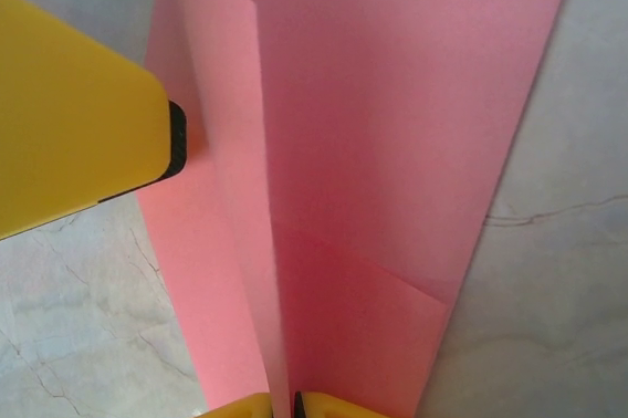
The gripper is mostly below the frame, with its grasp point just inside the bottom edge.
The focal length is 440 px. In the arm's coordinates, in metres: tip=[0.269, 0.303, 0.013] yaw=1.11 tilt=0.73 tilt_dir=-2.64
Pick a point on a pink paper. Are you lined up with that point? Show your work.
Pink paper: at (410, 149)
Going straight down, the gripper lands at: (290, 414)
Error right in the picture ≈ 0.026 m
Error up in the picture ≈ 0.053 m
Picture right, in the arm's axes = (cos(yaw), sin(yaw)) = (cos(1.11), sin(1.11)) = (0.445, 0.896)
Picture up, in the arm's axes = (-sin(yaw), cos(yaw)) = (-0.896, 0.445)
Move = error right · picture right + error up · picture up = 0.026 · (0.445, 0.896) + 0.053 · (-0.896, 0.445) = (-0.036, 0.047) m
Goal = tip + move = (0.269, 0.303) + (-0.036, 0.047) = (0.233, 0.350) m
Length of the move = √((-0.036)² + 0.047²) = 0.059 m
Lined up (within 0.02 m)? 0.059 ≥ 0.02, so no
